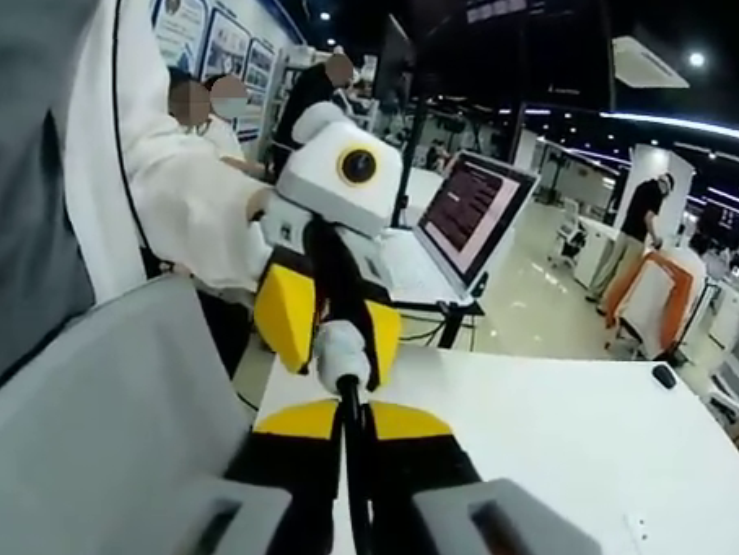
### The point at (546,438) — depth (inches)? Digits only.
19.6

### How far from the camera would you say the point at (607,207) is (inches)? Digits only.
175.2

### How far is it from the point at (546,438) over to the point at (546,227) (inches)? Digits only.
198.5

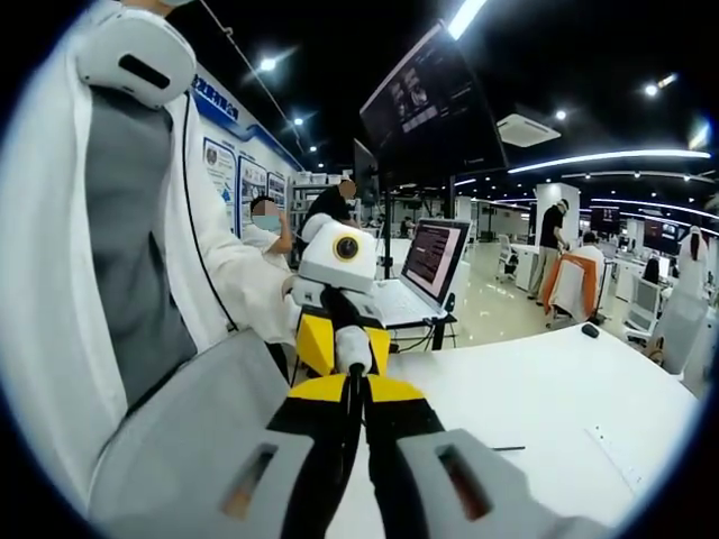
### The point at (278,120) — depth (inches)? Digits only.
122.1

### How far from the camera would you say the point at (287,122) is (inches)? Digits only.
127.7

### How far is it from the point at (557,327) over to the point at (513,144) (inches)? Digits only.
109.6

